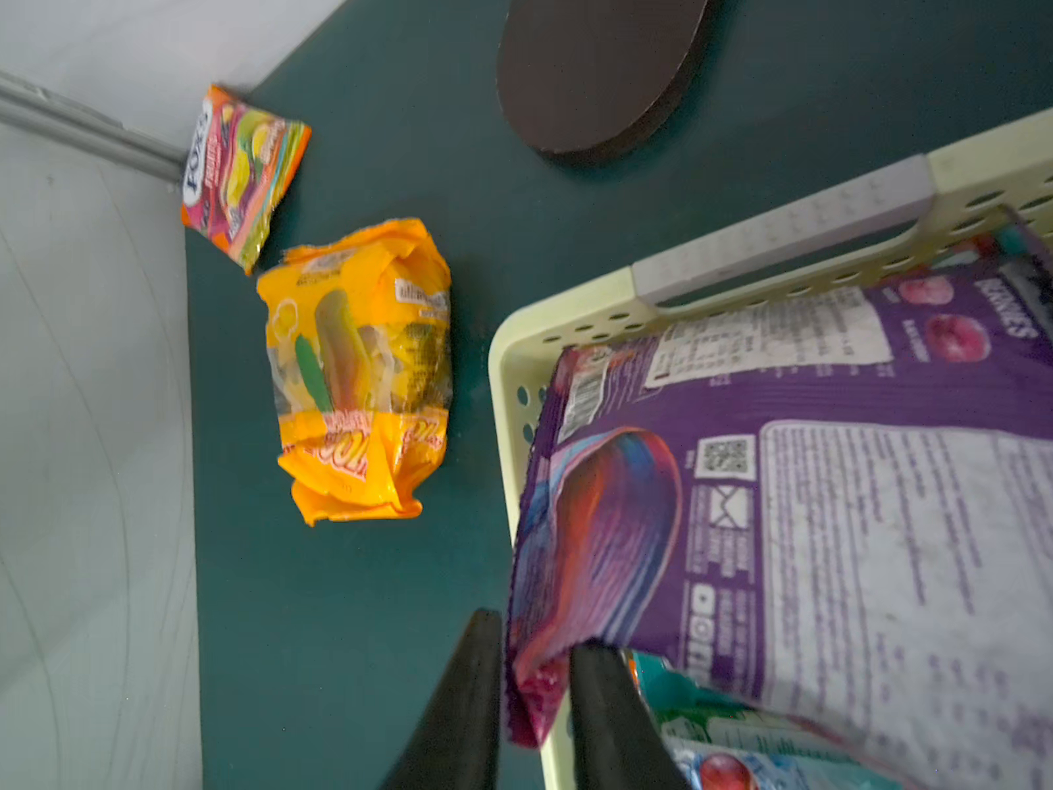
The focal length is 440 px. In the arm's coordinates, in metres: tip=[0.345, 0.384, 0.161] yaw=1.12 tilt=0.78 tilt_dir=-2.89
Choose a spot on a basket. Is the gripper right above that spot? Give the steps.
Basket: pixel (957, 195)
Spot straight below the gripper: (528, 638)
Gap right in the picture ≈ 0.088 m
Gap up in the picture ≈ 0.099 m
Picture right, in the arm's axes = (cos(yaw), sin(yaw)) = (cos(1.12), sin(1.12)) = (0.436, 0.900)
Picture up, in the arm's axes = (-sin(yaw), cos(yaw)) = (-0.900, 0.436)
Move = gap right · picture right + gap up · picture up = 0.088 · (0.436, 0.900) + 0.099 · (-0.900, 0.436) = (-0.051, 0.122) m
New position = tip + move = (0.345, 0.384) + (-0.051, 0.122) = (0.294, 0.506) m
Length of the move = √((-0.051)² + 0.122²) = 0.132 m
Lined up (within 0.02 m)? 0.132 ≥ 0.02, so no
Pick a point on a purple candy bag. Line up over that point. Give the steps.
Purple candy bag: pixel (834, 503)
Spot straight below the gripper: (528, 638)
Gap right in the picture ≈ 0.057 m
Gap up in the picture ≈ 0.027 m
Picture right, in the arm's axes = (cos(yaw), sin(yaw)) = (cos(1.12), sin(1.12)) = (0.436, 0.900)
Picture up, in the arm's axes = (-sin(yaw), cos(yaw)) = (-0.900, 0.436)
Move = gap right · picture right + gap up · picture up = 0.057 · (0.436, 0.900) + 0.027 · (-0.900, 0.436) = (0.001, 0.063) m
New position = tip + move = (0.345, 0.384) + (0.001, 0.063) = (0.346, 0.447) m
Length of the move = √(0.001² + 0.063²) = 0.063 m
Lined up already (within 0.02 m)? 0.063 ≥ 0.02, so no
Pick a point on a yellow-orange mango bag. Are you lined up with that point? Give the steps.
Yellow-orange mango bag: pixel (356, 300)
Spot straight below the gripper: (528, 638)
Gap right in the picture ≈ -0.172 m
Gap up in the picture ≈ 0.114 m
Picture right, in the arm's axes = (cos(yaw), sin(yaw)) = (cos(1.12), sin(1.12)) = (0.436, 0.900)
Picture up, in the arm's axes = (-sin(yaw), cos(yaw)) = (-0.900, 0.436)
Move = gap right · picture right + gap up · picture up = -0.172 · (0.436, 0.900) + 0.114 · (-0.900, 0.436) = (-0.178, -0.105) m
New position = tip + move = (0.345, 0.384) + (-0.178, -0.105) = (0.167, 0.279) m
Length of the move = √((-0.178)² + (-0.105)²) = 0.207 m
Lined up (within 0.02 m)? 0.207 ≥ 0.02, so no
